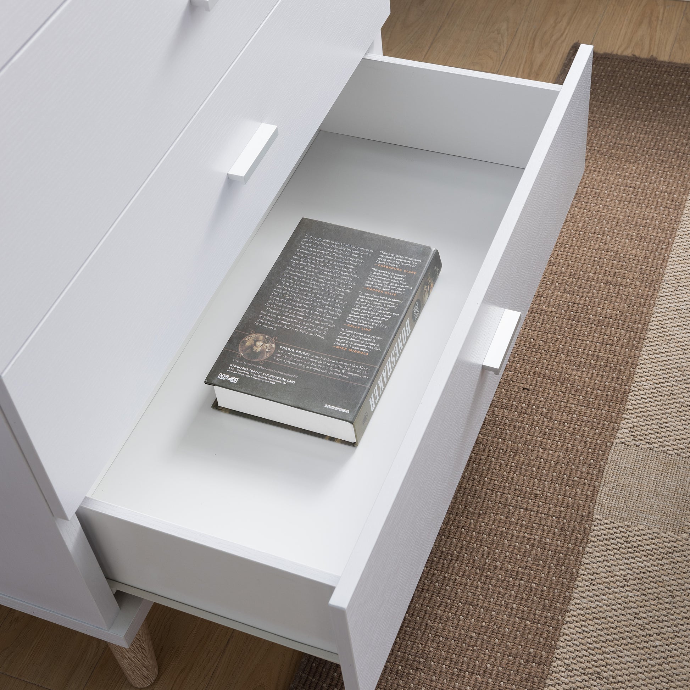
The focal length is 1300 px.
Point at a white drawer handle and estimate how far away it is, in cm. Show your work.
Location: (501, 341)
Edges: (489, 370), (513, 311)
Size in the image = √((513 − 489)² + (370 − 311)²) = 64 px
True size ≈ 5.1 cm
Depth = focal length × true size / size in the image = 1300 × 5.1 / 64 = 103.6 cm
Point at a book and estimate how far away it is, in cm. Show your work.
Location: (326, 330)
Edges: (253, 415), (402, 241)
Size in the image = √((402 − 253)² + (415 − 241)²) = 229 px
True size ≈ 19.0 cm
Depth = focal length × true size / size in the image = 1300 × 19.0 / 229 = 107.9 cm
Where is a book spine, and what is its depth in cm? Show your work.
Location: (396, 345)
Edges: (357, 441), (438, 254)
Size in the image = √((438 − 357)² + (441 − 254)²) = 204 px
True size ≈ 17.0 cm
Depth = focal length × true size / size in the image = 1300 × 17.0 / 204 = 108.3 cm
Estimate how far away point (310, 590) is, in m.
0.878
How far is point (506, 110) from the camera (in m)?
1.158
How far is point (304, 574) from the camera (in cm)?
86.9
